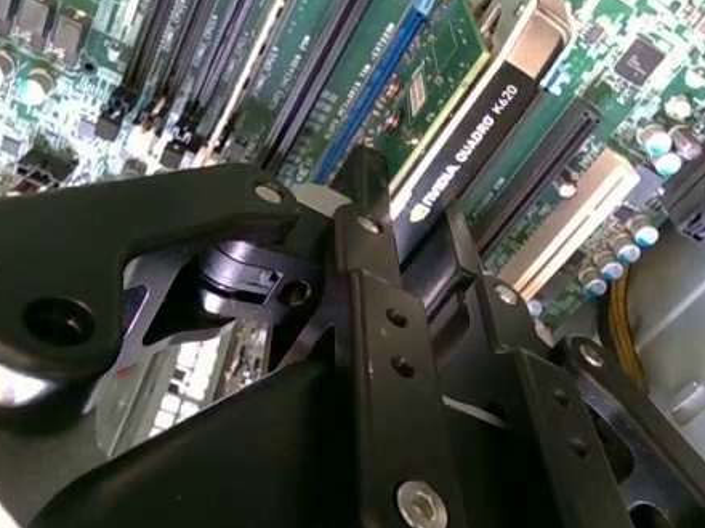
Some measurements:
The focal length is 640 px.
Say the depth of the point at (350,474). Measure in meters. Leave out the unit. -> 0.067
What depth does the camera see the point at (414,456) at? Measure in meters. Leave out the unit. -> 0.070
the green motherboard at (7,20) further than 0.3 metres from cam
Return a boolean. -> False
